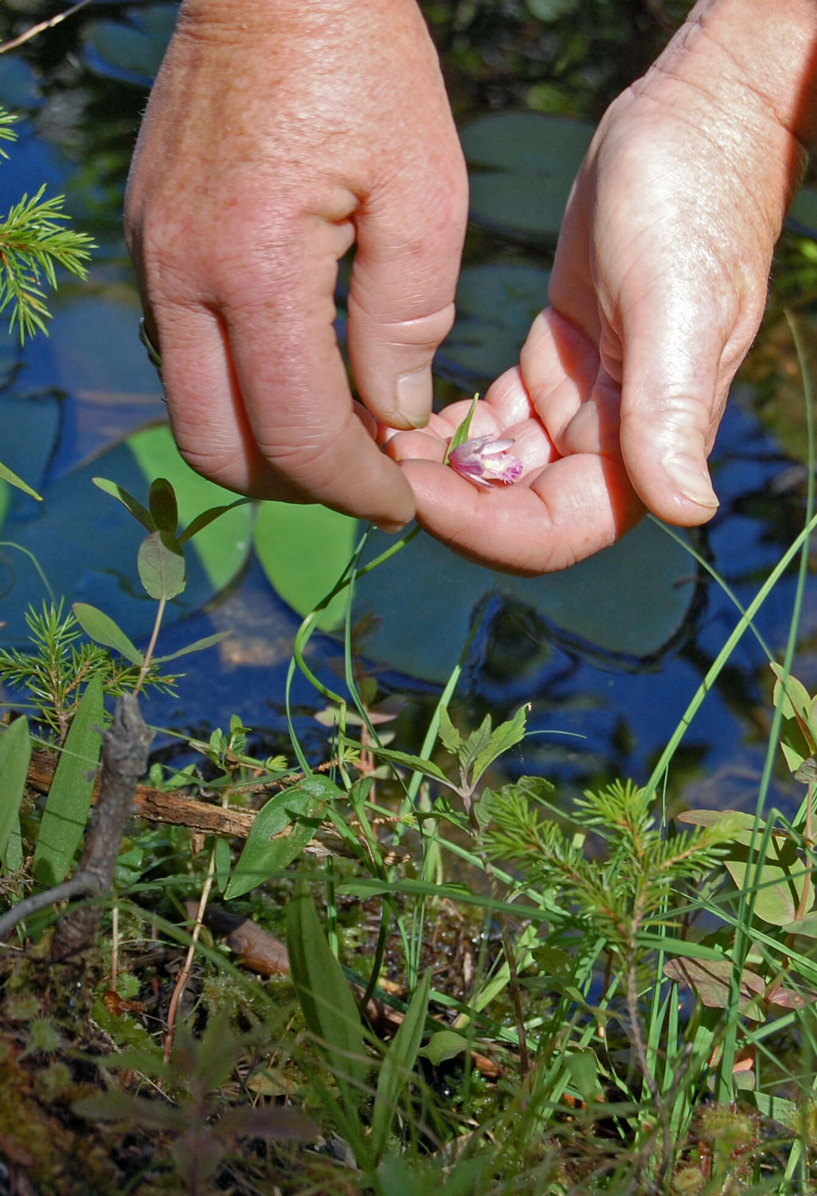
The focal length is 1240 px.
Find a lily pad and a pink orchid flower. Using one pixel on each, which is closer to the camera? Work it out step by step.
Lily pad: at (453, 590), depth ~ 49.3 cm
Pink orchid flower: at (485, 462), depth ~ 34.5 cm
Compare the depths: 34.5 < 49.3
Answer: pink orchid flower
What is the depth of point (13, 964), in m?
0.231
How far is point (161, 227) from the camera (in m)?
0.292
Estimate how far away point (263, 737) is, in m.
0.440
